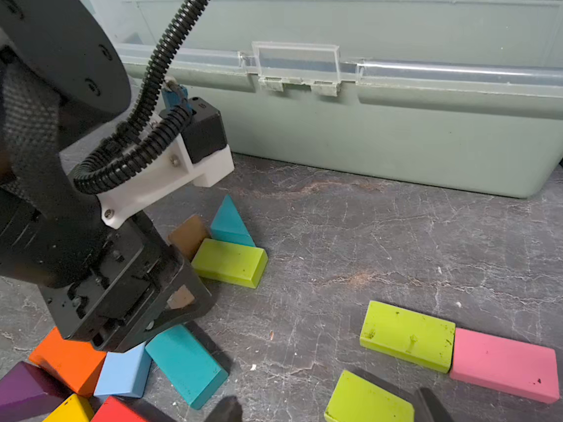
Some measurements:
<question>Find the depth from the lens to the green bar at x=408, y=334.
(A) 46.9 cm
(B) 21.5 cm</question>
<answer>B</answer>
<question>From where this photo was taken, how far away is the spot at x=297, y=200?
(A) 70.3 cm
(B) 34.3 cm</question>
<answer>B</answer>
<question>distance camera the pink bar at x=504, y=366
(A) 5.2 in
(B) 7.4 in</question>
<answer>B</answer>
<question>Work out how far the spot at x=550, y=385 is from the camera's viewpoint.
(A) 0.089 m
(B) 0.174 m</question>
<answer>B</answer>
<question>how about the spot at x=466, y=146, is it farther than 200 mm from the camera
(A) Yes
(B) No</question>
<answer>A</answer>
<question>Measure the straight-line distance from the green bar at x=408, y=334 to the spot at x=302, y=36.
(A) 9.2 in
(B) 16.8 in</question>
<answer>A</answer>
